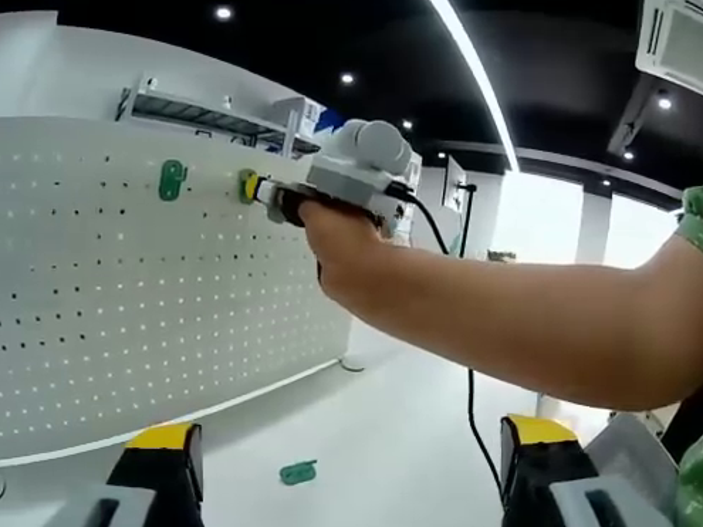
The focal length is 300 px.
Measured from the camera, the farther of the spot at (134, 392) and the spot at (384, 124) is the spot at (134, 392).
From the lens, the spot at (502, 88) is about 2846 millimeters away.
The distance from the camera to the spot at (277, 132) is 2702 millimeters.
Taking depth into account, the spot at (384, 124) and the spot at (502, 88) are 3769 millimeters apart.
Compared with the spot at (337, 252), the spot at (477, 473) is farther from the lens by 87 millimeters.
The range from the camera to the spot at (503, 340) is 162 millimeters.
